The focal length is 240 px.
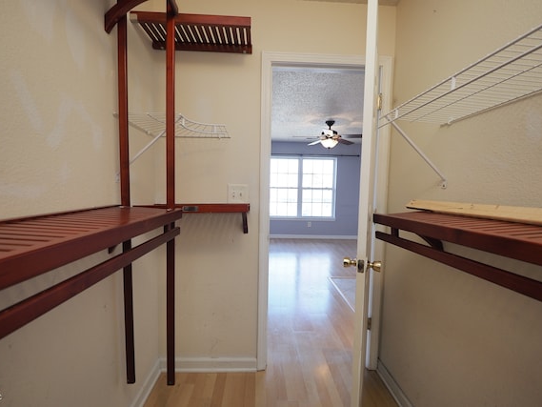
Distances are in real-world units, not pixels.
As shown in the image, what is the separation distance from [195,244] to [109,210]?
74 cm

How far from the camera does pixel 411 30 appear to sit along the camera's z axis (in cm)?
140

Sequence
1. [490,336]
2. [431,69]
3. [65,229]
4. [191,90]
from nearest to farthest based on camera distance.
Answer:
[65,229] < [490,336] < [431,69] < [191,90]

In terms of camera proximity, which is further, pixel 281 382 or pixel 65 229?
pixel 281 382

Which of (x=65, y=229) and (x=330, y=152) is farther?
(x=330, y=152)

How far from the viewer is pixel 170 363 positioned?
107cm

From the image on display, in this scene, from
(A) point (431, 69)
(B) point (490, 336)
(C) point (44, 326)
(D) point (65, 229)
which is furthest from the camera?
(A) point (431, 69)

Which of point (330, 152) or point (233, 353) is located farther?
point (330, 152)

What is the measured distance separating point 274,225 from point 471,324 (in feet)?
16.6

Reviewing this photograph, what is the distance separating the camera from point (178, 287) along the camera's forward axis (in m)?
1.56

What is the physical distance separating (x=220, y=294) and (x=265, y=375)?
617 mm

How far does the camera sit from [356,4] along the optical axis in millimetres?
1496

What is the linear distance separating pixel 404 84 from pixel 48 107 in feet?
5.66

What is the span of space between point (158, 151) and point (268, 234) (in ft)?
2.94

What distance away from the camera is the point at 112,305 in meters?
1.04

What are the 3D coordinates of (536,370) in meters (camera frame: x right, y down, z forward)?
(0.84, 0.53, 0.78)

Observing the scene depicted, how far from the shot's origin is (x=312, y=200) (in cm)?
613

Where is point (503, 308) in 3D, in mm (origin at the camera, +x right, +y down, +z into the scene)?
(841, 380, 881)

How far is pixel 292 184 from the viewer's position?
605 cm

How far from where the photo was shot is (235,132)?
152 centimetres

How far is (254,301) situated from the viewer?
5.26ft

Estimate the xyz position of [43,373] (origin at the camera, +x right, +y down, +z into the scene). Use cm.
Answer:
(-70, 52, 70)

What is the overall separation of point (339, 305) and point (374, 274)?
44.5 inches
